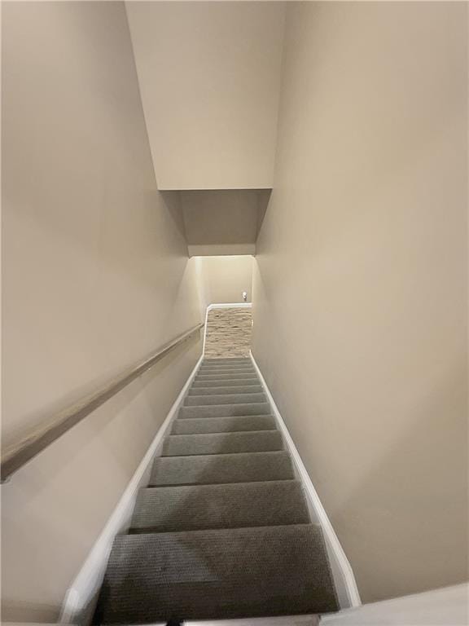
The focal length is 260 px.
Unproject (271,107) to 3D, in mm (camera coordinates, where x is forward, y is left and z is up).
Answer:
(1923, -279, 1548)

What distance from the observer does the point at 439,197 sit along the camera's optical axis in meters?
0.47

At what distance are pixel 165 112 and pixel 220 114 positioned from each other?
0.41 metres

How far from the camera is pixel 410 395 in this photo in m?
0.57

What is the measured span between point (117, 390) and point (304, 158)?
1.37 metres

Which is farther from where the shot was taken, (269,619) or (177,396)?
(177,396)

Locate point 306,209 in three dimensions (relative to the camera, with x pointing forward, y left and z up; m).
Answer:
(1.25, -0.35, 0.51)

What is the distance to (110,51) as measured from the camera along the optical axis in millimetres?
1307

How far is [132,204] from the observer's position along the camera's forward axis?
1.49m

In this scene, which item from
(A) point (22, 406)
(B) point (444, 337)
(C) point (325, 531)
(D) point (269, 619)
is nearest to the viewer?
(B) point (444, 337)

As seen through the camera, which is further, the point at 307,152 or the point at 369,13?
the point at 307,152

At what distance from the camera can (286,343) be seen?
180 cm

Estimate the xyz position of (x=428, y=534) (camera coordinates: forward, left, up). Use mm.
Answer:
(540, -411, -467)

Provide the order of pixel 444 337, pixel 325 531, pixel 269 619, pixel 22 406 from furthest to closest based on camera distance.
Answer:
pixel 325 531, pixel 269 619, pixel 22 406, pixel 444 337

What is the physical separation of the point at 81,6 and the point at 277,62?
1.22 meters

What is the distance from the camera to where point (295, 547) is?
1038 millimetres

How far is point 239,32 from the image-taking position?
161cm

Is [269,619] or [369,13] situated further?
[269,619]

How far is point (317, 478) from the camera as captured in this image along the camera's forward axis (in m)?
1.19

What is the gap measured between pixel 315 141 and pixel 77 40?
40.1 inches

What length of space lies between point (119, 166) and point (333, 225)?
1.14 metres

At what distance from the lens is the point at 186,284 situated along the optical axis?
3508mm

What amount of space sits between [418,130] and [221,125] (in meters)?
1.92
